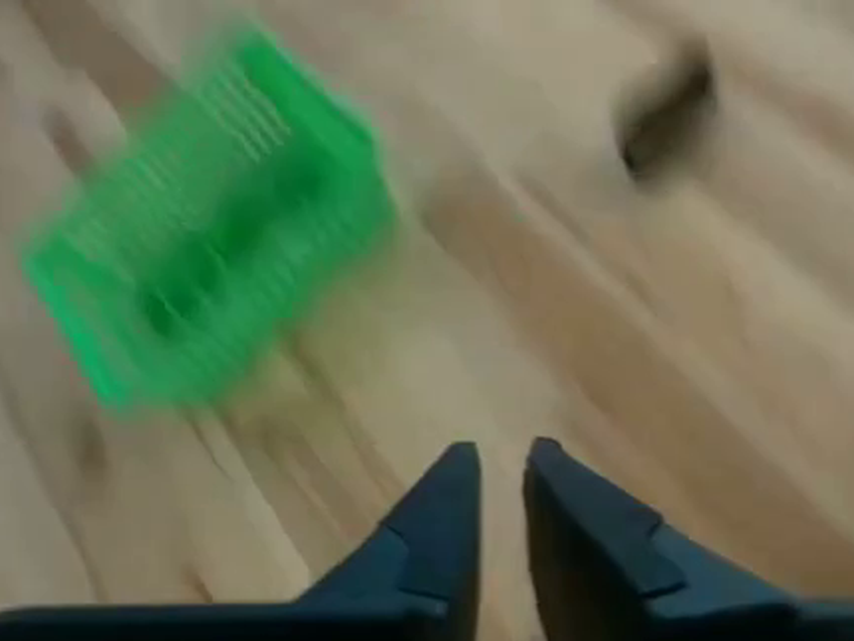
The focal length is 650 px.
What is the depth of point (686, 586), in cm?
6.0
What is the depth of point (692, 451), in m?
0.24
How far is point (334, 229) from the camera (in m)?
0.26
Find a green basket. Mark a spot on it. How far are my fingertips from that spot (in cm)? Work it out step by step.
Where the fingertips would meet: pixel (511, 468), depth ≈ 10.9 cm
Green basket: pixel (211, 227), depth ≈ 33.2 cm
Ahead = object depth - fingertip depth = 33.2 - 10.9 = 22.3 cm
Right of the fingertips ≈ -13.3 cm
Down from the fingertips ≈ -8.6 cm
Distance = sqrt(ahead^2 + right^2 + down^2) = sqrt(22.3^2 + (-13.3)^2 + (-8.6)^2) = 27.4 cm
